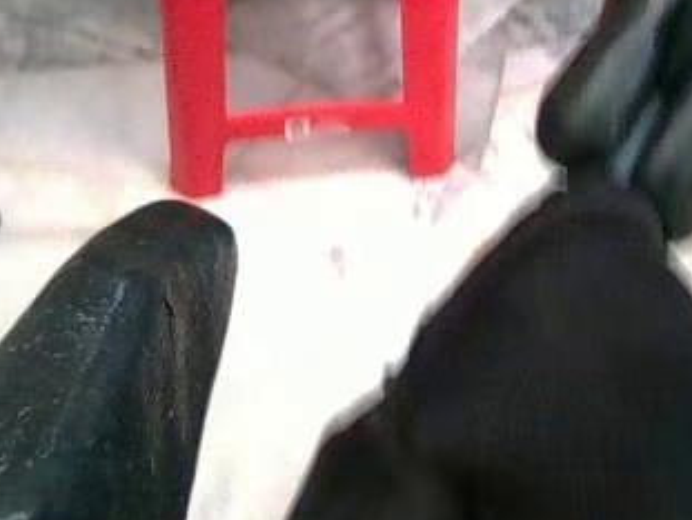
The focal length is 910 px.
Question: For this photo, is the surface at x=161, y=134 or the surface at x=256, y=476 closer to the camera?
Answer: surface at x=256, y=476

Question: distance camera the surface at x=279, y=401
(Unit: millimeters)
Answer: 894

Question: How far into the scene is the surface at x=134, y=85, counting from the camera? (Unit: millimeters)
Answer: 1037

